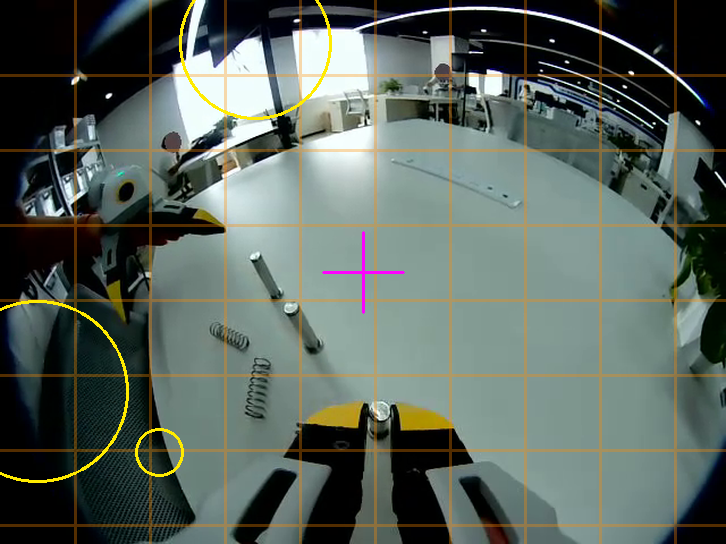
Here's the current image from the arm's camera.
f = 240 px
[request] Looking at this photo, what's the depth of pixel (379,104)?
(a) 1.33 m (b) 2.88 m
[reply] (b) 2.88 m
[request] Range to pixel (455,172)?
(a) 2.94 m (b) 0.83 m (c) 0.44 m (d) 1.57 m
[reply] (c) 0.44 m
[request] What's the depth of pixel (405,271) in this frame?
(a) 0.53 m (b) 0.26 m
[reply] (b) 0.26 m
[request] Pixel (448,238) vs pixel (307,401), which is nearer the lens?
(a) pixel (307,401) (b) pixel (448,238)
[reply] (a) pixel (307,401)
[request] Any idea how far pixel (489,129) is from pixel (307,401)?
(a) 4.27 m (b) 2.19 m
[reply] (b) 2.19 m
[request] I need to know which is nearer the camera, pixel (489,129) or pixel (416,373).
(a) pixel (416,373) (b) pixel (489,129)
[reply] (a) pixel (416,373)
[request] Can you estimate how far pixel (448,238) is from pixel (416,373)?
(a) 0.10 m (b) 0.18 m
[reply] (b) 0.18 m
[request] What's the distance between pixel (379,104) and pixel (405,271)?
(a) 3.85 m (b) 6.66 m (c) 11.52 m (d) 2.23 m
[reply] (a) 3.85 m
